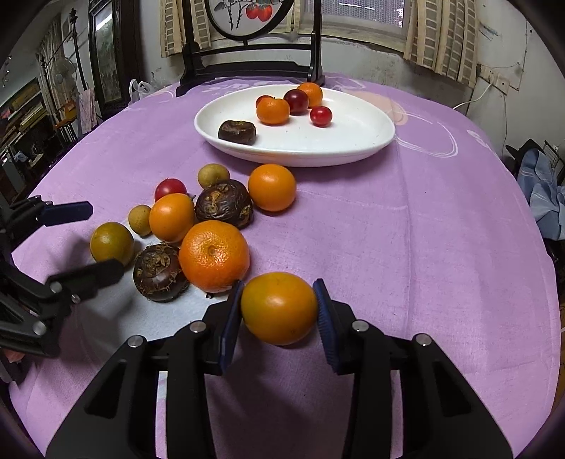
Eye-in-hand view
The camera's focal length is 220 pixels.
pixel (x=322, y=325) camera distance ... 9 centimetres
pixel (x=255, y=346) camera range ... 11 centimetres
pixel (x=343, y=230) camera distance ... 16 centimetres
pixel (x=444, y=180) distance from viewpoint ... 19 centimetres
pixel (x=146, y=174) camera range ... 21 centimetres
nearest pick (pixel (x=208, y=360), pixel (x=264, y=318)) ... pixel (x=208, y=360)
